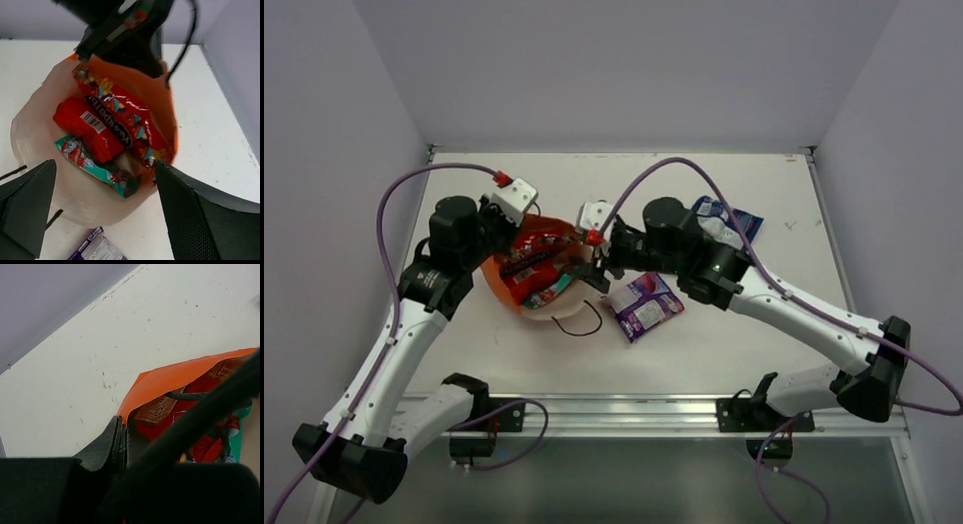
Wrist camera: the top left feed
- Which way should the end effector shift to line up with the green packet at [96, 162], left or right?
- Left!
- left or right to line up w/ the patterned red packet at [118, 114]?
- Hmm, right.
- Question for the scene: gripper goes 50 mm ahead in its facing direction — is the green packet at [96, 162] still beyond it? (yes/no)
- yes
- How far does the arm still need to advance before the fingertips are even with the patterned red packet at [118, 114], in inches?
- 5 in in the pointing direction.
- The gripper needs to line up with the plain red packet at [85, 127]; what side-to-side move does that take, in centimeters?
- I'd say 3 cm left.
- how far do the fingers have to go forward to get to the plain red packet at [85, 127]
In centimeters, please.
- About 16 cm.
